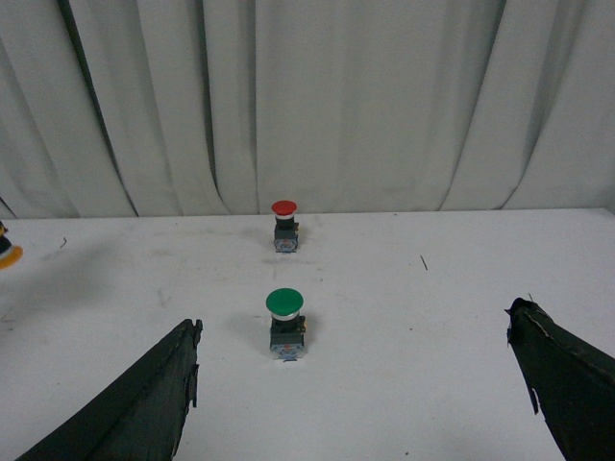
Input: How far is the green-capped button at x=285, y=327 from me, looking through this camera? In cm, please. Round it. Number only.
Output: 40
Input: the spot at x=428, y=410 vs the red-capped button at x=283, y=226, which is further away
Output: red-capped button at x=283, y=226
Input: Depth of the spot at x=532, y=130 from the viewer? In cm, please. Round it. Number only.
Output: 62
